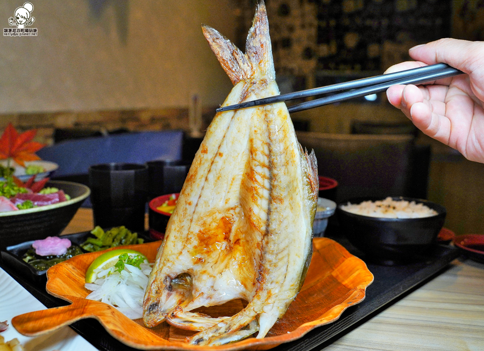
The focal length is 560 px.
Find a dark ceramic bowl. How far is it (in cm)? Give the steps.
Location: (392, 233)
Edges: (342, 230), (438, 234)
Size in pixels = √((438 - 342)² + (234 - 230)²) = 96 px
Physical size ≈ 10.0 cm
Depth = focal length · physical size / size in pixels = 560 · 10.0 / 96 = 58.3 cm
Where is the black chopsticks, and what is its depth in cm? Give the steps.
Location: (356, 87)
Edges: (218, 110), (461, 72)
Size in pixels = √((461 - 218)² + (110 - 72)²) = 246 px
Physical size ≈ 21.0 cm
Depth = focal length · physical size / size in pixels = 560 · 21.0 / 246 = 47.8 cm
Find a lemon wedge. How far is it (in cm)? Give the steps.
Location: (107, 262)
Edges: (85, 273), (135, 250)
Size in pixels = √((135 - 85)² + (273 - 250)²) = 55 px
Physical size ≈ 5.2 cm
Depth = focal length · physical size / size in pixels = 560 · 5.2 / 55 = 52.9 cm
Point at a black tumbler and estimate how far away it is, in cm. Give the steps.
Location: (119, 195)
Edges: (113, 163), (126, 227)
Size in pixels = √((126 - 113)² + (227 - 163)²) = 65 px
Physical size ≈ 7.9 cm
Depth = focal length · physical size / size in pixels = 560 · 7.9 / 65 = 68.1 cm
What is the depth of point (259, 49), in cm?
48.0
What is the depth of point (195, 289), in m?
0.487
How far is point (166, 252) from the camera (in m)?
0.486
